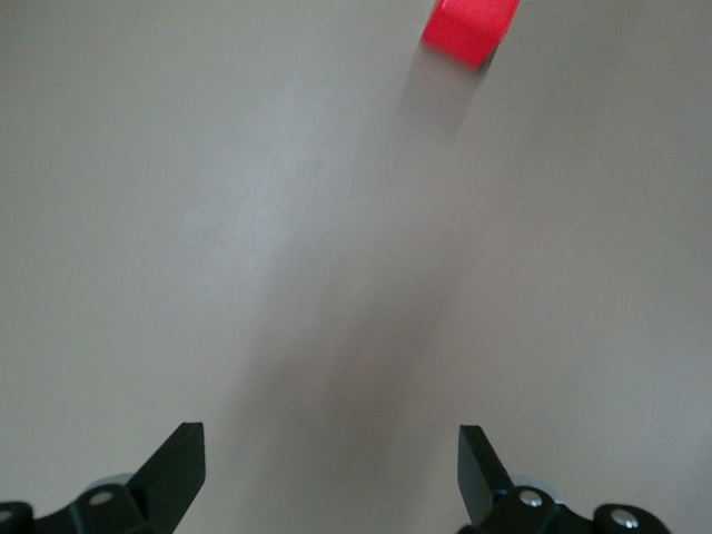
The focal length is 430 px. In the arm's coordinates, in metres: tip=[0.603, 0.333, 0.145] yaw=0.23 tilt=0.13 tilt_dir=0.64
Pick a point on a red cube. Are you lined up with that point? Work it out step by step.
Red cube: pixel (471, 30)
Where the gripper would land: (320, 353)
Offset right in the image ≈ 0.107 m
Offset up in the image ≈ 0.219 m
Image right, in the arm's axes = (cos(yaw), sin(yaw)) = (cos(0.23), sin(0.23)) = (0.974, 0.228)
Image up, in the arm's axes = (-sin(yaw), cos(yaw)) = (-0.228, 0.974)
Move = offset right × image right + offset up × image up = 0.107 × (0.974, 0.228) + 0.219 × (-0.228, 0.974) = (0.054, 0.238) m
New position = tip + move = (0.603, 0.333) + (0.054, 0.238) = (0.657, 0.571) m
Distance to move = √(0.054² + 0.238²) = 0.244 m
Lined up (within 0.02 m)? 0.244 ≥ 0.02, so no
